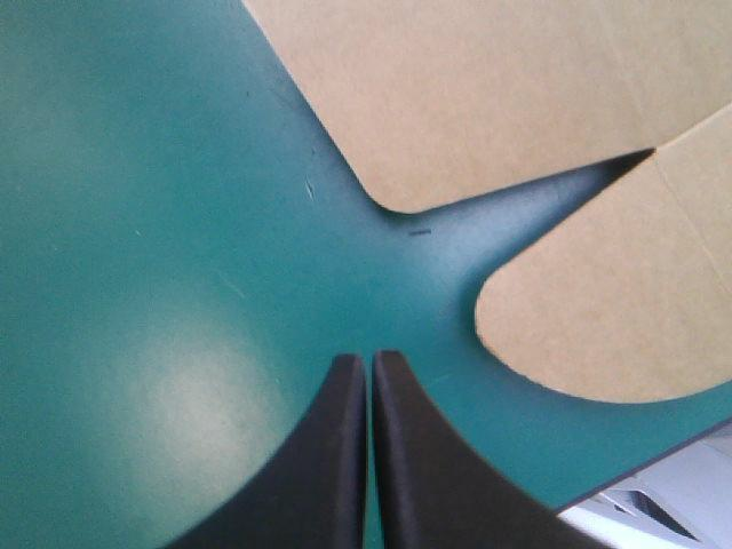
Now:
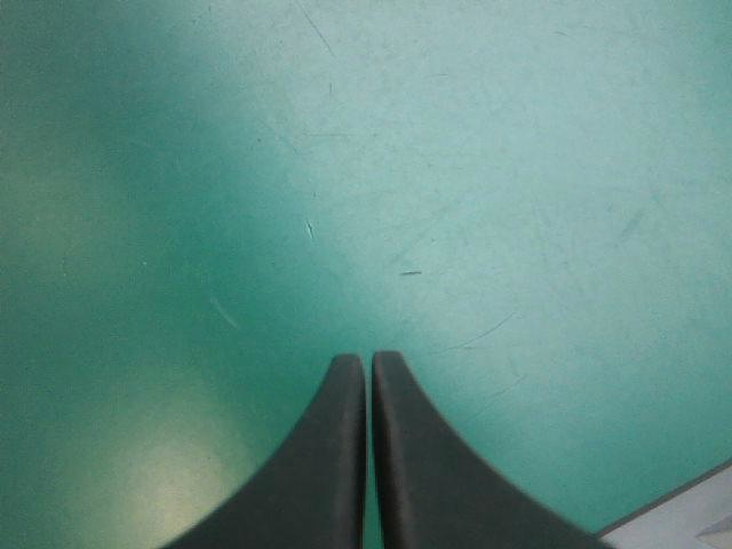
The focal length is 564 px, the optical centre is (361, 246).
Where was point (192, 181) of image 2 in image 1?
[181, 142]
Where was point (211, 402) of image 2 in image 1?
[221, 368]
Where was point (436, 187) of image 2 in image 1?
[440, 139]
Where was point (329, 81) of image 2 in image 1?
[321, 23]
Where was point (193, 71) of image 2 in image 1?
[170, 16]
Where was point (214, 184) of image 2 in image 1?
[205, 145]
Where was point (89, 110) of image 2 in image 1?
[62, 66]
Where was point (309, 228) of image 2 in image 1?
[308, 189]
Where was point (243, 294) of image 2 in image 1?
[244, 261]
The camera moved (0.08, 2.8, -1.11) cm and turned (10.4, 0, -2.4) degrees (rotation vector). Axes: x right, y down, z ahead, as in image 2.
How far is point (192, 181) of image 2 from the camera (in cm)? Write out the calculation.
In image 1: (181, 142)
Lens distortion: small
With the camera's turn undone = (181, 142) rotated by (-10.4, 0, 2.4) degrees = (187, 238)
Parallax in y = 238 - 181 = 57 px
Pixels from centre = 238 - 246 = -8 px
Depth = (focal length * move down - pixels from centre * move ahead) / parallax = (564 * 2.8 - (-8) * (-1.11)) / 57 = (1579.2 - 8.88) / 57 = 1570.32 / 57 = 27.5 cm
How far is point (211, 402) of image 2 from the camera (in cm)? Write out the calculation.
In image 1: (221, 368)
Lens distortion: small
With the camera's turn undone = (221, 368) rotated by (-10.4, 0, 2.4) degrees = (205, 474)
Parallax in y = 474 - 402 = 72 px
Pixels from centre = 474 - 246 = 228 px
Depth = (focal length * move down - pixels from centre * move ahead) / parallax = (564 * 2.8 - 228 * (-1.11)) / 72 = (1579.2 - (-253.08)) / 72 = 1832.28 / 72 = 25.4 cm
